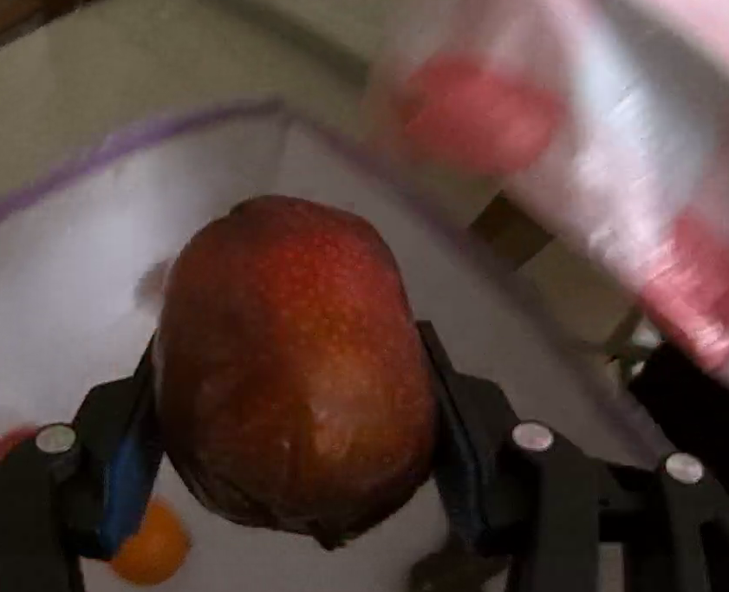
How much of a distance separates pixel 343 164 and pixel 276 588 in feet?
0.657

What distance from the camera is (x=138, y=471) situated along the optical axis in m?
0.080

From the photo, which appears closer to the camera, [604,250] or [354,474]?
[354,474]

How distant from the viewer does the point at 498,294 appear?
8.32 inches

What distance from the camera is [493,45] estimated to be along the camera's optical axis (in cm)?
14.6

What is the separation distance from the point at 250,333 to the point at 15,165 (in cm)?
97.0

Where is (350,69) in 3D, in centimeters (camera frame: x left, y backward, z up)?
(2.3, -108.2, 48.7)

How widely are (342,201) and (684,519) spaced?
0.209 m

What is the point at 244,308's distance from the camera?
0.078 metres

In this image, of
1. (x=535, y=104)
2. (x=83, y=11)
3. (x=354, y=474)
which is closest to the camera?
(x=354, y=474)

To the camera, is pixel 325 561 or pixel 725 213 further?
pixel 325 561

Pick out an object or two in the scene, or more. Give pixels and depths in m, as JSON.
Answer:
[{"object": "red fruit", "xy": [296, 371], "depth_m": 0.072}]

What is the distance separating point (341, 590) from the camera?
229 mm

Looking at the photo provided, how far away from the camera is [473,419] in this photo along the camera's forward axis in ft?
0.291

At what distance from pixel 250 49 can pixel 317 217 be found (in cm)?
114.0

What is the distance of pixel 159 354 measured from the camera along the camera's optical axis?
0.276ft

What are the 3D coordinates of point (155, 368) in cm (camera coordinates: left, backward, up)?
(3.4, -8.4, -1.3)

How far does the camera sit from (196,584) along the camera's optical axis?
0.700 ft
